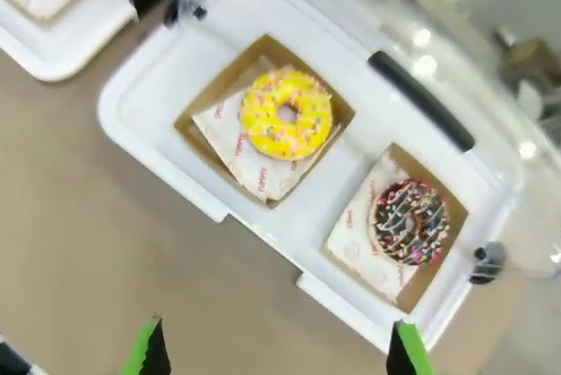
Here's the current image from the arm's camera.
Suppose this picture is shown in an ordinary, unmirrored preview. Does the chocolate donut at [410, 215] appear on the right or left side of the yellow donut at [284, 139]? right
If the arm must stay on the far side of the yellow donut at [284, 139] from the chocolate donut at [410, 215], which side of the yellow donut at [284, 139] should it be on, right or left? left
